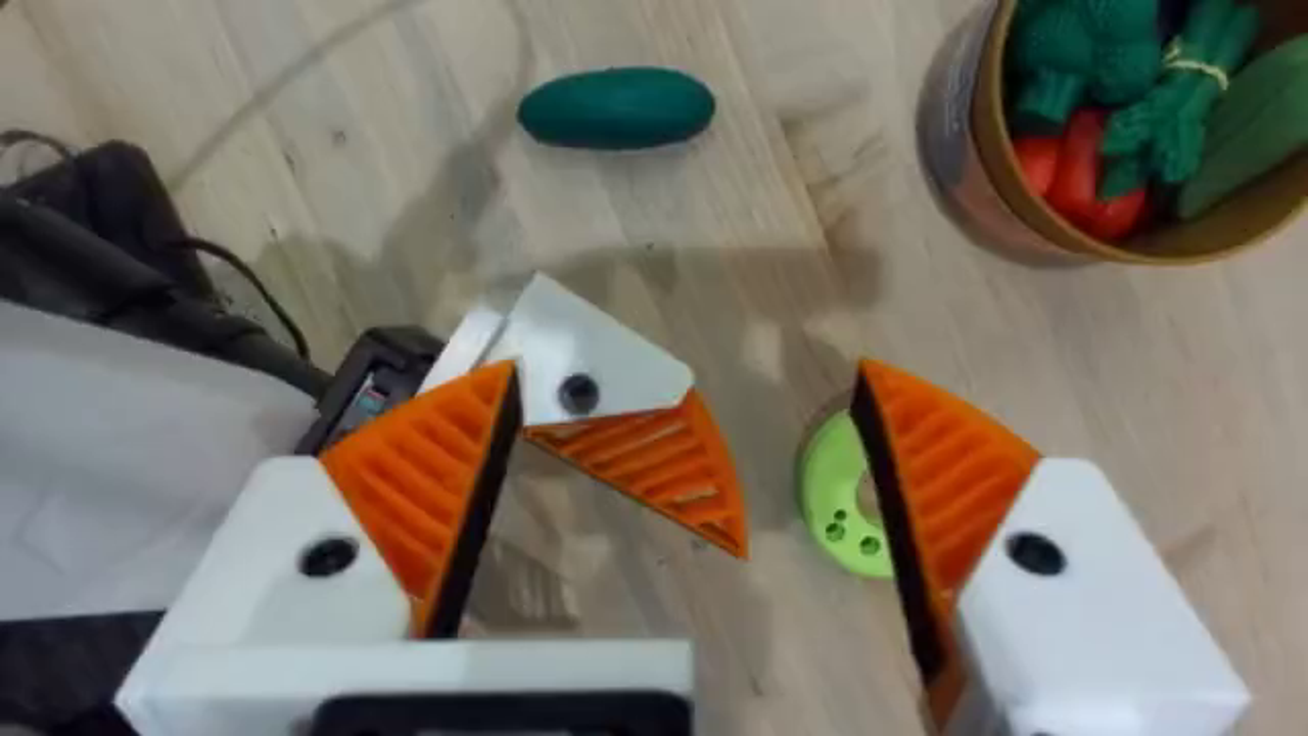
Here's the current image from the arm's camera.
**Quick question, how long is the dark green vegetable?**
9.0 centimetres

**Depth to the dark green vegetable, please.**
33.2 centimetres

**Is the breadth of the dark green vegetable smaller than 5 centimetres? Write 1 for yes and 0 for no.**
1

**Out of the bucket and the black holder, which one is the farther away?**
the bucket

